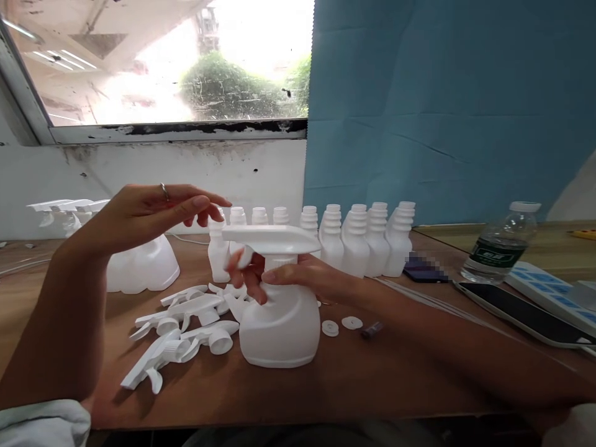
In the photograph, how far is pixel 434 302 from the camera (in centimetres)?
41.8

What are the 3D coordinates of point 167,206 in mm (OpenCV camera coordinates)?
(-116, -20, 157)

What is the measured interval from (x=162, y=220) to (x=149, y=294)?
37.0 centimetres

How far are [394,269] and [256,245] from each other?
410 millimetres

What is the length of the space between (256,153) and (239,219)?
0.364 m

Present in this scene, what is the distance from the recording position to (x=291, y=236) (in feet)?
0.569

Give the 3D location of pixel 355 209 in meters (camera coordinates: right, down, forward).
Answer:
(0.110, -0.036, 0.417)

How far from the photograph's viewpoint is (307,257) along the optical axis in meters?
0.202

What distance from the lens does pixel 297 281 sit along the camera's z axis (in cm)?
16.8

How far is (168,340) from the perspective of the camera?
0.847ft

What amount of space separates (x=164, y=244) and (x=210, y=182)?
337mm

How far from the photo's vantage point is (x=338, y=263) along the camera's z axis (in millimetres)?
432

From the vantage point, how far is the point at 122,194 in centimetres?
14.6

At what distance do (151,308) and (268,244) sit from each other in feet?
1.217

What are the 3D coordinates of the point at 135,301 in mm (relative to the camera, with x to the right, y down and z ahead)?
(-341, 217, 359)

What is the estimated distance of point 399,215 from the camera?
0.458 meters

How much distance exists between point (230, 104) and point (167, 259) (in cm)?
62.3

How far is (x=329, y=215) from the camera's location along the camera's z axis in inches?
16.58
